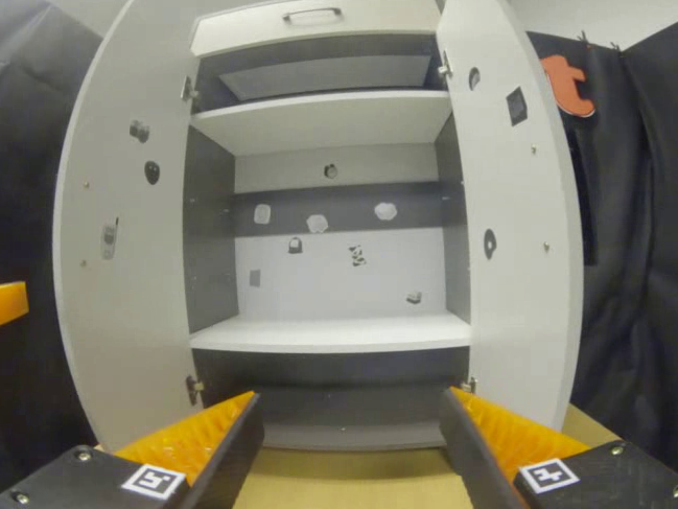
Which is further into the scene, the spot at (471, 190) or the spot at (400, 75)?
the spot at (400, 75)

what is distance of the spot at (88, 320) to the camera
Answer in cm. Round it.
about 34 cm

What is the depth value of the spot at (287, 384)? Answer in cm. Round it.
about 86 cm

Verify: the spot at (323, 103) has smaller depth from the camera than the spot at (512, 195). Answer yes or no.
no

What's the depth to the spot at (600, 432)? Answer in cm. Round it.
about 50 cm

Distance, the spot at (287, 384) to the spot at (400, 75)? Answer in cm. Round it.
about 98 cm

